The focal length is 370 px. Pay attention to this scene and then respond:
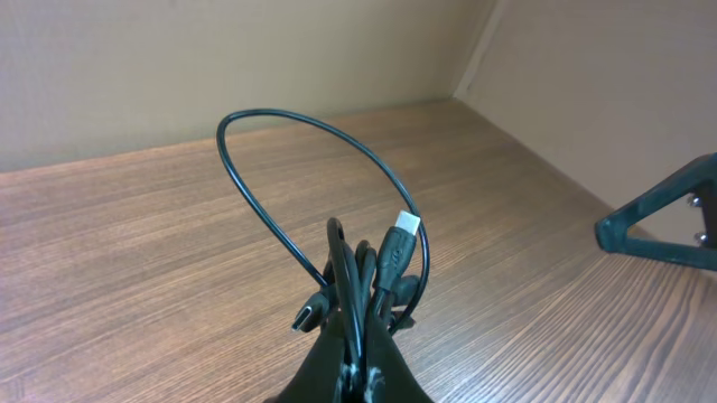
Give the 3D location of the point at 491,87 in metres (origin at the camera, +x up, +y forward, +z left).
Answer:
(0.284, 0.897, -0.327)

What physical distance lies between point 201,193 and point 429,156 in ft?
1.406

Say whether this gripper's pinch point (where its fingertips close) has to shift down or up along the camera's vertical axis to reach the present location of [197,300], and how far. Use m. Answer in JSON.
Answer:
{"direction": "down", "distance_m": 0.073}

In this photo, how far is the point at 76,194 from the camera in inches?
17.83

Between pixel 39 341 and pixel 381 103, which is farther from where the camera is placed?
pixel 381 103

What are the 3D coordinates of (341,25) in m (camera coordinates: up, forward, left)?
(0.305, 0.623, 0.031)

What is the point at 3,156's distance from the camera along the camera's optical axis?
17.77 inches

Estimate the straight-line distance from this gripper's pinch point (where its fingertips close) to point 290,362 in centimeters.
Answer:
31.0

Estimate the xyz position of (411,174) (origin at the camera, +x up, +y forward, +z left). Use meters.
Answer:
(0.051, 0.662, -0.095)

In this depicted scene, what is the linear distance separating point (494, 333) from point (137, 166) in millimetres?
534

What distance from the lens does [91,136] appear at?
49.8cm

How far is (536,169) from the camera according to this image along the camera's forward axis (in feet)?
2.600

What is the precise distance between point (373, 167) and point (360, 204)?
105 mm

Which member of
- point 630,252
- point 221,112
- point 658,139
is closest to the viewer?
point 630,252

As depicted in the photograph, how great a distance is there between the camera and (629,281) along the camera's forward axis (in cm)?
59.2

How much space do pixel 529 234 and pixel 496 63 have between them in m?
0.466

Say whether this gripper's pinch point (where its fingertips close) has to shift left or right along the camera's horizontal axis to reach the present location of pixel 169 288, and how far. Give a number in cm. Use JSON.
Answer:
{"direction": "left", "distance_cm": 20.6}

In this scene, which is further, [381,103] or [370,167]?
[381,103]

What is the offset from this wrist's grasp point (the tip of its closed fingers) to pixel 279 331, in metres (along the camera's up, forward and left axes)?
(-0.106, 0.294, 0.085)

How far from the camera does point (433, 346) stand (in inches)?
16.61

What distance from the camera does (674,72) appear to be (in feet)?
2.037

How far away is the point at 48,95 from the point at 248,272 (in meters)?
0.326

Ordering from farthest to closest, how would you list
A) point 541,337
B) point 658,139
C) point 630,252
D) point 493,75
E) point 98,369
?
point 493,75 > point 658,139 > point 541,337 > point 98,369 > point 630,252

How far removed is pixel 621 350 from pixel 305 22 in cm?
66.5

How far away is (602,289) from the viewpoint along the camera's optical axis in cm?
56.3

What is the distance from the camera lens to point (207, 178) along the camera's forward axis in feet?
1.734

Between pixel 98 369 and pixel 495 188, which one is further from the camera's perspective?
pixel 495 188
